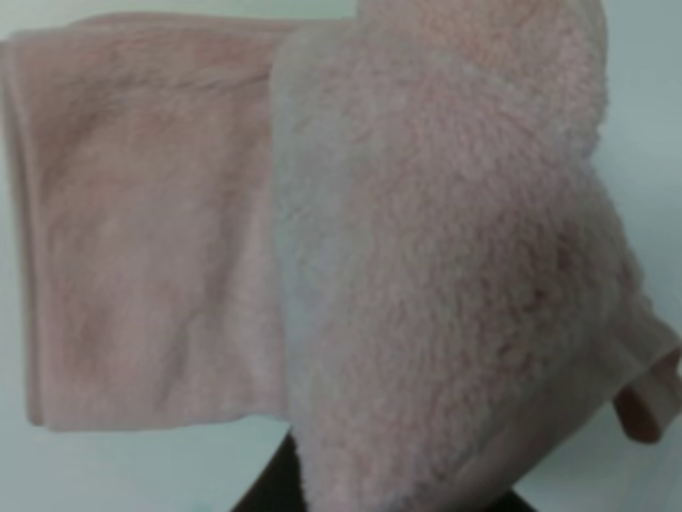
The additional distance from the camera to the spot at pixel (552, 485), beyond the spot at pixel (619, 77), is 4.8 cm.
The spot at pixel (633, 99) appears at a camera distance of 30.4 cm.
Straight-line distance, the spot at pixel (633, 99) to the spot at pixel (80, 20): 24.1 cm.
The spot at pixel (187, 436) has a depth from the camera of 29.8 cm.
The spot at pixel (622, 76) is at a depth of 30.0 cm.
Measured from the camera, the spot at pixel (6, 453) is 28.7 cm away.
